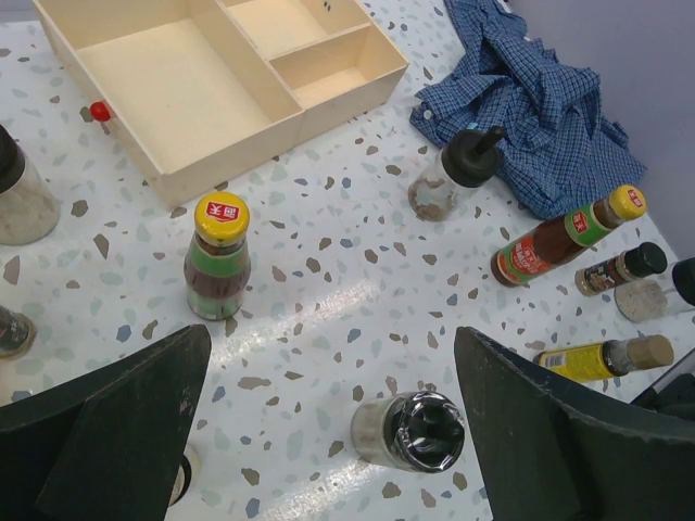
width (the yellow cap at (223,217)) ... 3 centimeters.
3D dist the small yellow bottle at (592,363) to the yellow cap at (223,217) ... 39 centimeters.
